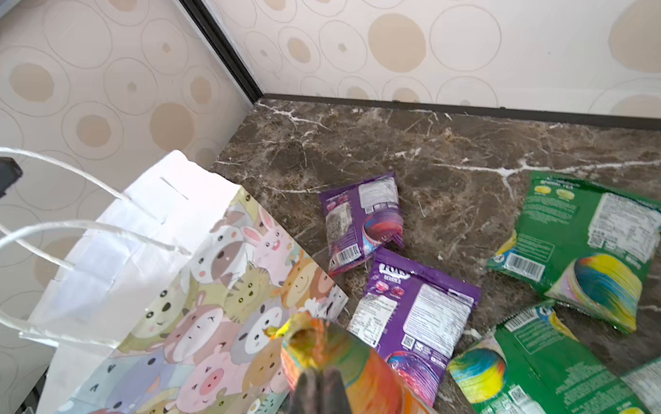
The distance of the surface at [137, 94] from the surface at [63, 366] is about 576 millimeters.
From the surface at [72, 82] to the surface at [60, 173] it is 160 millimeters.
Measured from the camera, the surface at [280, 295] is 333 millimeters away.
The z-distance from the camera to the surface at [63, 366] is 234 millimeters.
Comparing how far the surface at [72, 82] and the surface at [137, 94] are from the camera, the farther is the surface at [137, 94].
